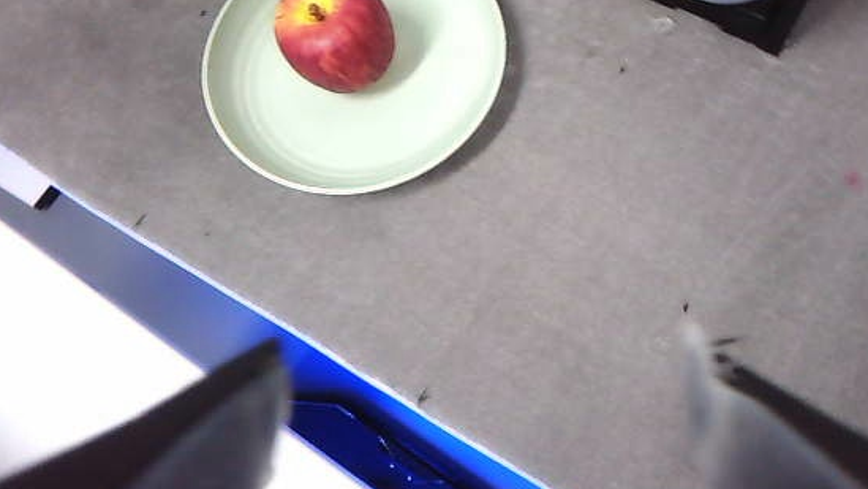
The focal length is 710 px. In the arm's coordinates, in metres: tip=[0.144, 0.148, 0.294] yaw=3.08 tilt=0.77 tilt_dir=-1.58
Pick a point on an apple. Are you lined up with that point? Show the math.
Apple: at (331, 21)
Going straight down, the gripper lands at: (508, 467)
Error right in the image ≈ -0.103 m
Error up in the image ≈ 0.245 m
Image right, in the arm's axes = (cos(yaw), sin(yaw)) = (cos(3.08), sin(3.08)) = (-0.998, 0.062)
Image up, in the arm's axes = (-sin(yaw), cos(yaw)) = (-0.062, -0.998)
Move = error right · image right + error up · image up = -0.103 · (-0.998, 0.062) + 0.245 · (-0.062, -0.998) = (0.088, -0.251) m
Target = tip + move = (0.144, 0.148) + (0.088, -0.251) = (0.232, -0.103) m
Distance to move = √(0.088² + (-0.251)²) = 0.266 m
Lined up (within 0.02 m)? 0.266 ≥ 0.02, so no
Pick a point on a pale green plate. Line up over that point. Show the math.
Pale green plate: at (310, 136)
Going straight down, the gripper lands at: (508, 467)
Error right in the image ≈ -0.130 m
Error up in the image ≈ 0.206 m
Image right, in the arm's axes = (cos(yaw), sin(yaw)) = (cos(3.08), sin(3.08)) = (-0.998, 0.062)
Image up, in the arm's axes = (-sin(yaw), cos(yaw)) = (-0.062, -0.998)
Move = error right · image right + error up · image up = -0.130 · (-0.998, 0.062) + 0.206 · (-0.062, -0.998) = (0.117, -0.214) m
Target = tip + move = (0.144, 0.148) + (0.117, -0.214) = (0.261, -0.066) m
Distance to move = √(0.117² + (-0.214)²) = 0.244 m
Lined up before the move (within 0.02 m)? 0.244 ≥ 0.02, so no
